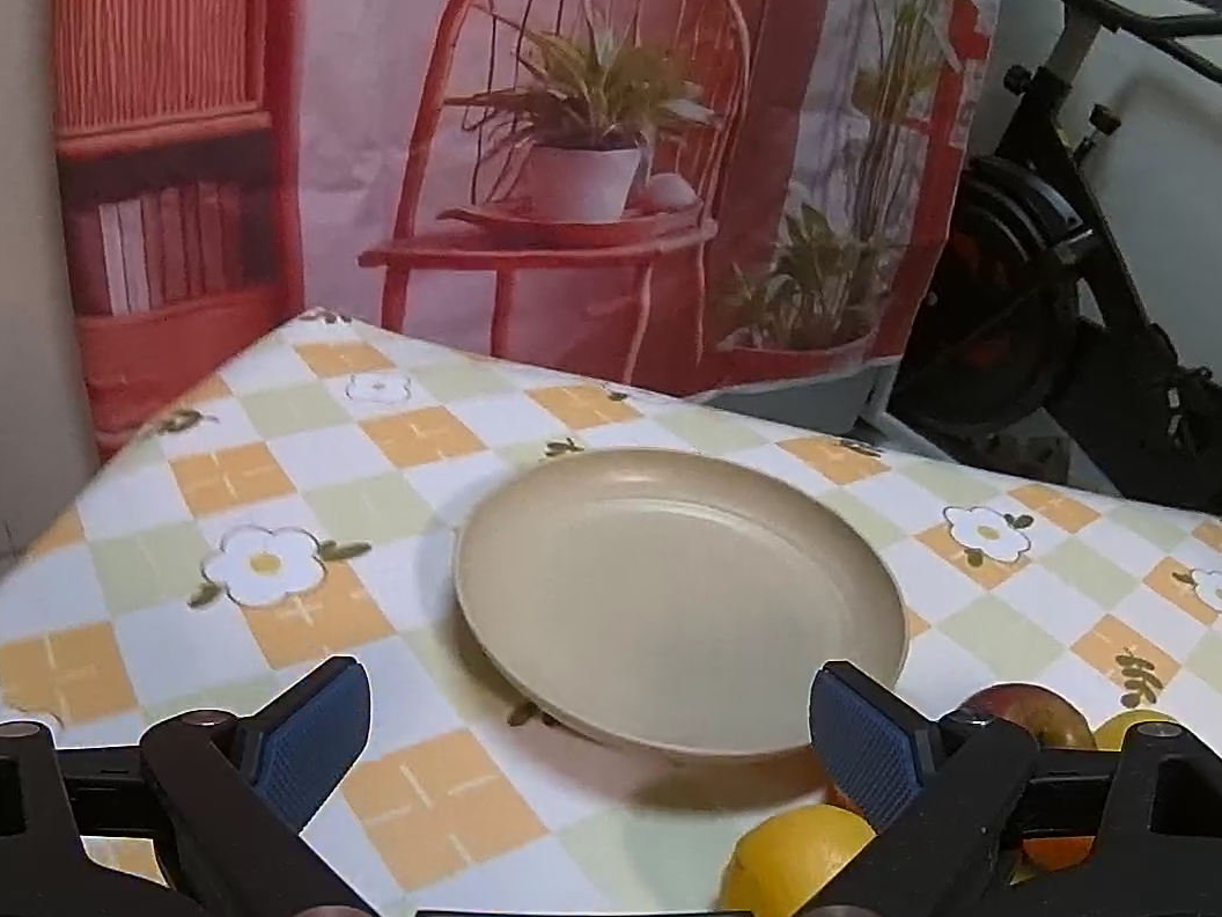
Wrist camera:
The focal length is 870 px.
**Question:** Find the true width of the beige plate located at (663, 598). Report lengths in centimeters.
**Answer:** roughly 19.5 centimeters

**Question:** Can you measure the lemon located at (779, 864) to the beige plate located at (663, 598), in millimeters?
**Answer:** roughly 169 millimeters

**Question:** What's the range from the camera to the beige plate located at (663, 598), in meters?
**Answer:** roughly 0.385 meters

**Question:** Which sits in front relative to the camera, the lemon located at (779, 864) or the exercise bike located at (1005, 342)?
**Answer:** the lemon

